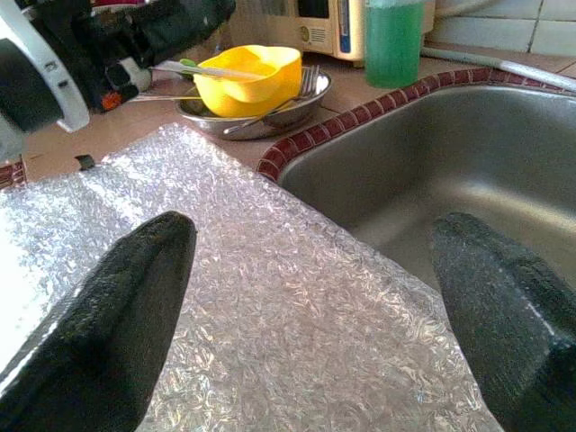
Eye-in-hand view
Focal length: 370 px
How far from the camera would you say point [290, 263] is?
Answer: 17.5 cm.
Compare point [297, 225] with point [425, 331]: which one is closer to the camera?
Answer: Point [425, 331].
I want to know how far point [121, 130] is from the camera.
Answer: 41.8 cm.
Depth check: is point [429, 121] in front of point [203, 271] from the camera's point of view?
Answer: Nope.
If I'm looking through this camera, how far away is point [18, 189]?
Answer: 29.6 cm.
Estimate the distance that separates point [203, 271] and point [297, 225].
Answer: 5.5 cm.
